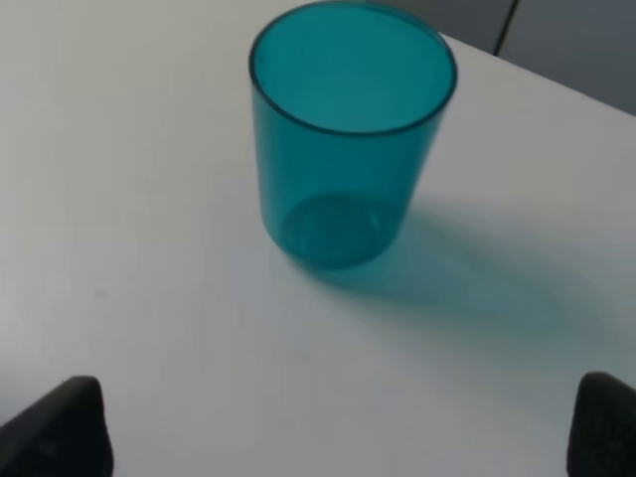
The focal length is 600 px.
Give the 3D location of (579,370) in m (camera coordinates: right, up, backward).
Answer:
(0.115, -0.058, -0.271)

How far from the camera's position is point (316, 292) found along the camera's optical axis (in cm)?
28.3

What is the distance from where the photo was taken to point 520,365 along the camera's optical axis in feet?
0.88

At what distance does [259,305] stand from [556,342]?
0.446 feet

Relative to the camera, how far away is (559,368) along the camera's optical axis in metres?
0.27

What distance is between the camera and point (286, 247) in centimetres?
28.8

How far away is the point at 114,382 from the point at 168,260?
0.06 meters

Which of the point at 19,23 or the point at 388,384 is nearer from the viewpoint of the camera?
the point at 388,384

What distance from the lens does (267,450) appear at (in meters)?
0.24

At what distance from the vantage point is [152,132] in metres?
0.33

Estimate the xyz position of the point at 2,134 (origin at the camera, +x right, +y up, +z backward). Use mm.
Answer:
(-166, 55, -320)

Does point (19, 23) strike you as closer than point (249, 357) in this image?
No

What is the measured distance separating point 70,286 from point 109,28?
0.18 meters

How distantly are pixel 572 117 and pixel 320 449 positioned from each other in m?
0.24

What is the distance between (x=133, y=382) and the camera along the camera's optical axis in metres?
0.25

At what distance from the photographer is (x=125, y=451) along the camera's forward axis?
235 mm

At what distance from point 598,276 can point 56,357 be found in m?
0.25

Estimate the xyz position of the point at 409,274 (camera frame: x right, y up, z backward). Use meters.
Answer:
(0.043, -0.017, -0.293)

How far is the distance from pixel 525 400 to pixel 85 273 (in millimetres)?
202

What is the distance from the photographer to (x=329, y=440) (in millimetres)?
247
